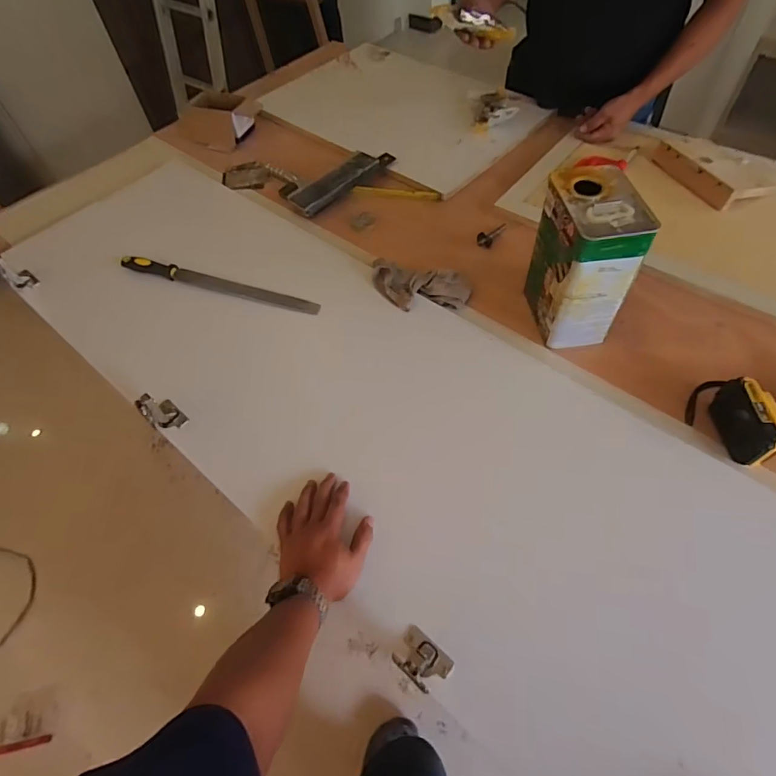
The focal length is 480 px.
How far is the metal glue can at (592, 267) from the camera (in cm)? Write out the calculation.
Endpoints: (609, 165), (566, 349)
Real span ≈ 29.4 cm
Span in pixels = √((609 - 566)² + (349 - 165)²) = 189 px
Distance = focal length × real span / span in pixels = 480 × 29.4 / 189 = 74.7 cm
